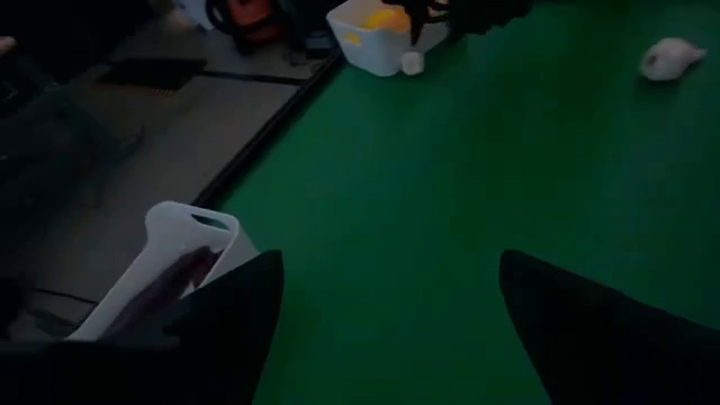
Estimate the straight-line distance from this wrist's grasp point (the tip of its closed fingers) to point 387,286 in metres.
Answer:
0.25

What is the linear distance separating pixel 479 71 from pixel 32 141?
8.684 ft

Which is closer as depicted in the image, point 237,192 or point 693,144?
point 693,144

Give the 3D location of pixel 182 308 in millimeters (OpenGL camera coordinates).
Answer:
(-34, -19, -68)

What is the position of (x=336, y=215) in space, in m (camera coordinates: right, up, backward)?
(-0.030, -0.011, -0.429)

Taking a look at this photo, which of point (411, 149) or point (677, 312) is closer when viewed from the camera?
point (677, 312)

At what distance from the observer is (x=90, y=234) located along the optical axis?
6.282ft

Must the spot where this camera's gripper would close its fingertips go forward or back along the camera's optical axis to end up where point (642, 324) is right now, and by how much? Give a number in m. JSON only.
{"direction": "back", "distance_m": 0.046}

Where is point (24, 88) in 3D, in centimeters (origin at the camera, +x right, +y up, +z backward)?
(-179.1, 62.3, -191.3)

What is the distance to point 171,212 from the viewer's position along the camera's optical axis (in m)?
0.39

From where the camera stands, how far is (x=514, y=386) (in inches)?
10.59

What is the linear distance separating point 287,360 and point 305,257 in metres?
0.11

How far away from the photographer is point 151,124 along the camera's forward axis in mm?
2508

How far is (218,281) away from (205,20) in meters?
3.93

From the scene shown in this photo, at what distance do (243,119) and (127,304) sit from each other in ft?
6.46

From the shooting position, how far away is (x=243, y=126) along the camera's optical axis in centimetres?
213.2

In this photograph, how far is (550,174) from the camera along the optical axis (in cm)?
37.7

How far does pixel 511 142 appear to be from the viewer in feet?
1.38

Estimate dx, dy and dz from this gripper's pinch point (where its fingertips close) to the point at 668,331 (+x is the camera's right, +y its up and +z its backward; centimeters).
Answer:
(4.2, -0.2, 4.8)

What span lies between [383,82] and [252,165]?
241 mm

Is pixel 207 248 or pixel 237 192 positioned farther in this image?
pixel 237 192

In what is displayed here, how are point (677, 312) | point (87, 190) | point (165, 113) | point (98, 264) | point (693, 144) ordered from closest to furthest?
point (677, 312), point (693, 144), point (98, 264), point (87, 190), point (165, 113)

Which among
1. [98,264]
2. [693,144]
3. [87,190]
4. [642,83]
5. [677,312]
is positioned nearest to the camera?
[677,312]

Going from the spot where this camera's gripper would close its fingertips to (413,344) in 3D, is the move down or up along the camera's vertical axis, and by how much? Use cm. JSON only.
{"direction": "down", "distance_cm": 9.9}

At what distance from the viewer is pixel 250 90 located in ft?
7.90

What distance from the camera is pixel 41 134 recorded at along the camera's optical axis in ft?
7.07

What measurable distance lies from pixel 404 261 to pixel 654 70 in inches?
13.48
